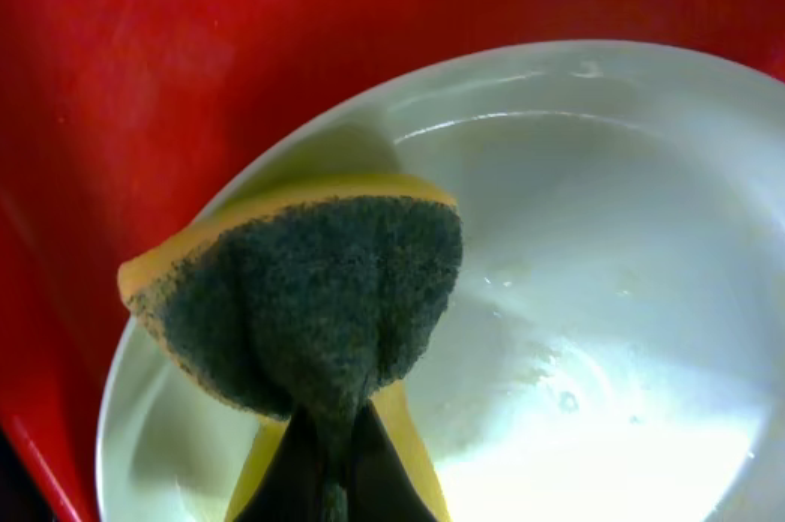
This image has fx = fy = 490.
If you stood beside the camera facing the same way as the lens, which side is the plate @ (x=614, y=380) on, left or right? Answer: right
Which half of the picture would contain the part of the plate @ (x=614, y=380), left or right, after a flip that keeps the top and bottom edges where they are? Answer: left
